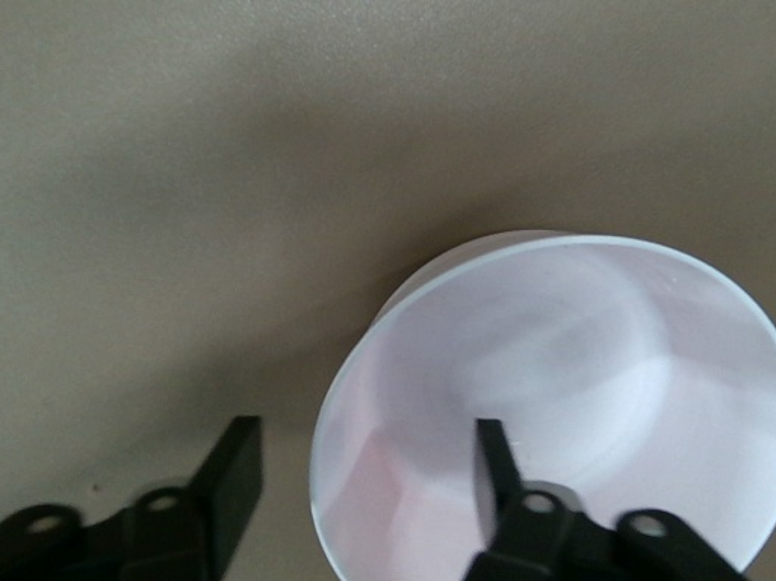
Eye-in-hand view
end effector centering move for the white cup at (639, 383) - Right: 84 mm / up: 10 mm
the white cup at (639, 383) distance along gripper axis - 21 mm
